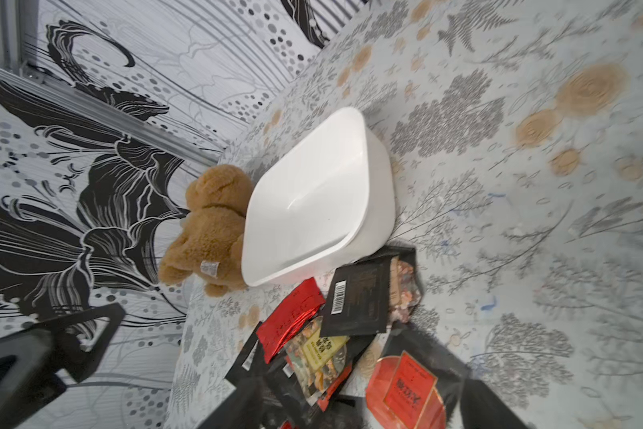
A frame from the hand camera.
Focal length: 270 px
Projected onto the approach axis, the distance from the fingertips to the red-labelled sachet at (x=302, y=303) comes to 8 inches.
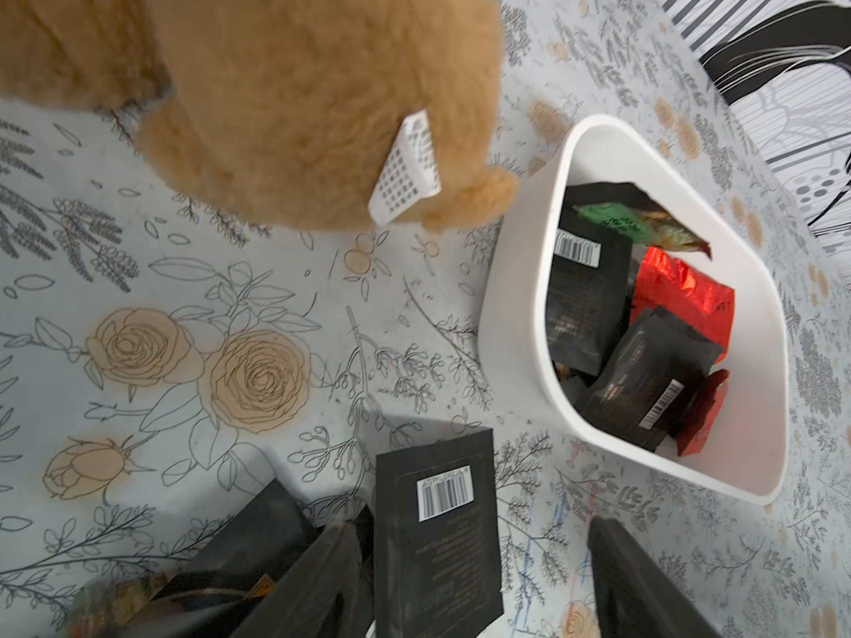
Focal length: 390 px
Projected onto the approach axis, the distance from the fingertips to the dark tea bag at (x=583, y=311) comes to 5 inches.
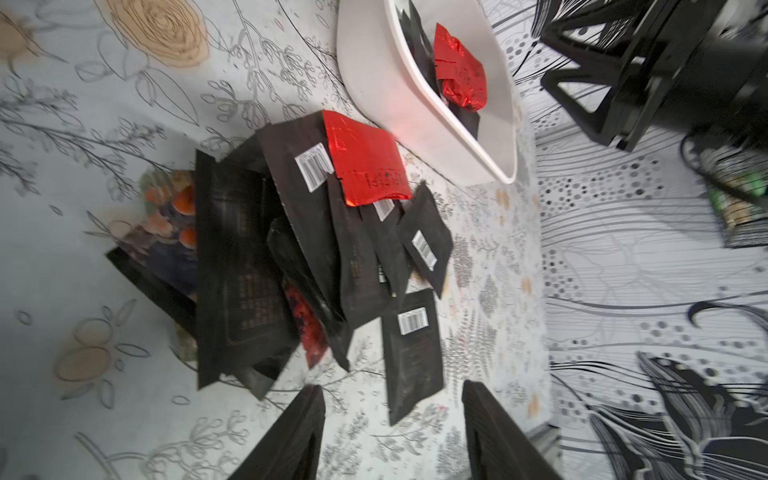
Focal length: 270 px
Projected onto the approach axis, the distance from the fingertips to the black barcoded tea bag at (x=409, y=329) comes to 5 inches.
